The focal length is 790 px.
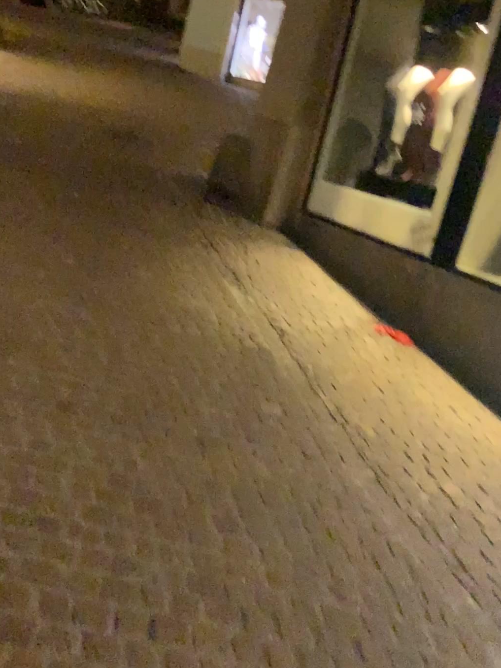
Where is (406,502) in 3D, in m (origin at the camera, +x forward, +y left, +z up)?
(3.00, -0.59, -0.64)

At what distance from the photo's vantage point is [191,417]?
3125mm

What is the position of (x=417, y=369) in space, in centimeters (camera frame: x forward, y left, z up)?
(447, -94, -20)

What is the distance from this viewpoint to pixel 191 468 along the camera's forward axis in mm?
2740

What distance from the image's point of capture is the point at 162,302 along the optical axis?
4280mm

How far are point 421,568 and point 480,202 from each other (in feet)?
9.09

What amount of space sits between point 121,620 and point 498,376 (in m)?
2.94

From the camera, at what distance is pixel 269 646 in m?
2.00

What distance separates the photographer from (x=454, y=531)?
290 centimetres

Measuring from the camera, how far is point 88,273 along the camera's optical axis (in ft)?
14.2

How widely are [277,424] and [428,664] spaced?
1.32m

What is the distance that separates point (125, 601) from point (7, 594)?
302 mm

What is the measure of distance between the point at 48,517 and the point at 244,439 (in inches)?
41.8

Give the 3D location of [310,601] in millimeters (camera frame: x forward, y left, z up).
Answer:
(2238, -173, -771)

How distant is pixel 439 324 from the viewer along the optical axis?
15.5 feet

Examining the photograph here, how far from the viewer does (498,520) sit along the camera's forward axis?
308 centimetres

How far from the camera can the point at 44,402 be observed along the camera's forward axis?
2824 millimetres

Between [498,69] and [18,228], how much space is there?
9.61ft
